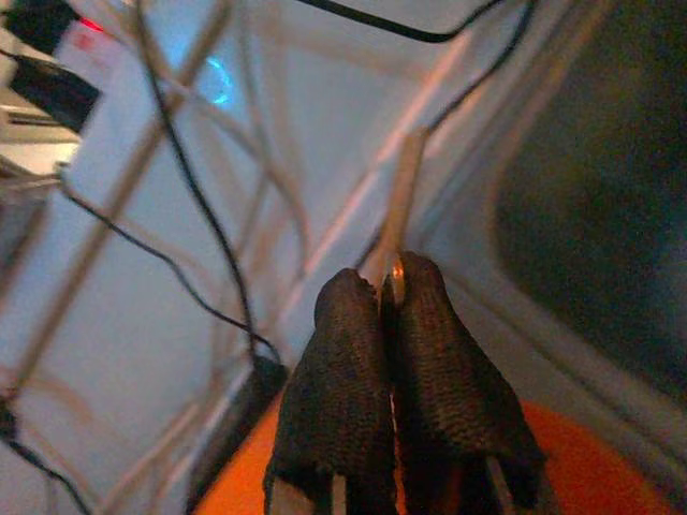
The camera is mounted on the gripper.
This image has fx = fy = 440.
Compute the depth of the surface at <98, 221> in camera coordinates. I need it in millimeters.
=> That's 324mm.
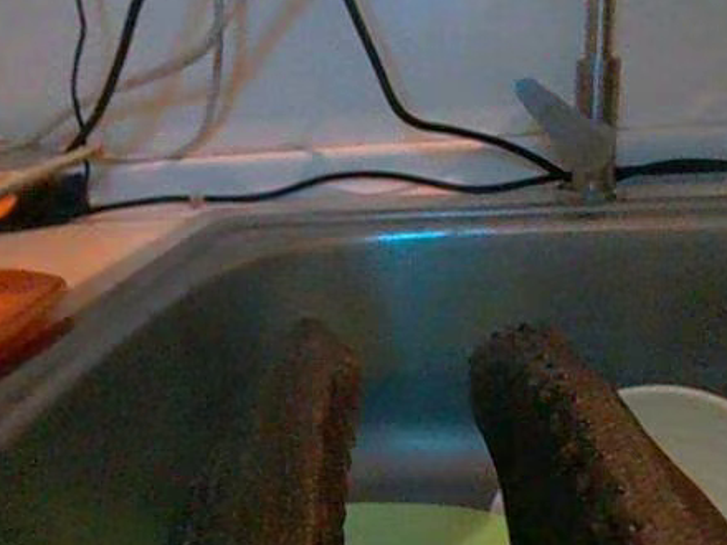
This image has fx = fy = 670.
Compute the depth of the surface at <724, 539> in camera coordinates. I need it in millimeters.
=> That's 59mm.
